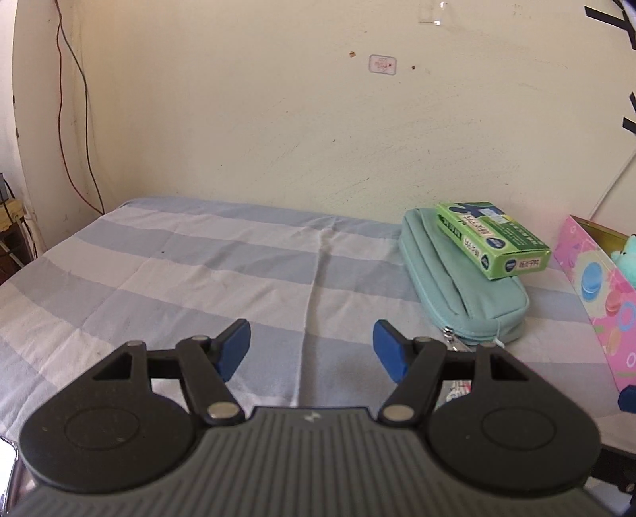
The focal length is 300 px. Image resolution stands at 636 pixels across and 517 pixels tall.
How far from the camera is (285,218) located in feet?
1.31

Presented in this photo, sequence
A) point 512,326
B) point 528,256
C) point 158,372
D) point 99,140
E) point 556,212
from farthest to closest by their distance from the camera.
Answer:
point 99,140, point 556,212, point 528,256, point 512,326, point 158,372

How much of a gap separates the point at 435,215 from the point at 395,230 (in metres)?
0.06

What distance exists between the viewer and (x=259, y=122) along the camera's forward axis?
0.38 meters

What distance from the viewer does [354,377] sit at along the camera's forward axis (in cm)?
18.7

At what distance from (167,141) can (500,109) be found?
495 mm

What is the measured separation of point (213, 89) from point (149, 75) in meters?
0.13

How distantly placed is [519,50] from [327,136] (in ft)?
1.00

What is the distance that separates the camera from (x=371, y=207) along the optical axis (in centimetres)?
41.3

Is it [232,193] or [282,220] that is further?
[232,193]

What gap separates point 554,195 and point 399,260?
289mm

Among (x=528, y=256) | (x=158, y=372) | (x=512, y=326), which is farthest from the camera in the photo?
(x=528, y=256)

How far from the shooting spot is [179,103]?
37.8 cm

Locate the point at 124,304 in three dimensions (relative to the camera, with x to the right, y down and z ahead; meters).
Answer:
(-0.172, 0.044, 0.234)

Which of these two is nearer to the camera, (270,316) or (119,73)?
(270,316)

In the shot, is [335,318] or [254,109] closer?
[335,318]

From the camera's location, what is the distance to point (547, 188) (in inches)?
12.97

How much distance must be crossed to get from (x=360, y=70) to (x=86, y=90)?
19.75 inches

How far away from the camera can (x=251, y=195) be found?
0.44 metres

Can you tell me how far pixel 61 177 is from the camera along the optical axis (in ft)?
1.36

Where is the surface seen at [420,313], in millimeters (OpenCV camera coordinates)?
(95, 49, 243)

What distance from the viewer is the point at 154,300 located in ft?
0.79

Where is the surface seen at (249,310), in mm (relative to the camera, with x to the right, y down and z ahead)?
(-50, 44, 240)
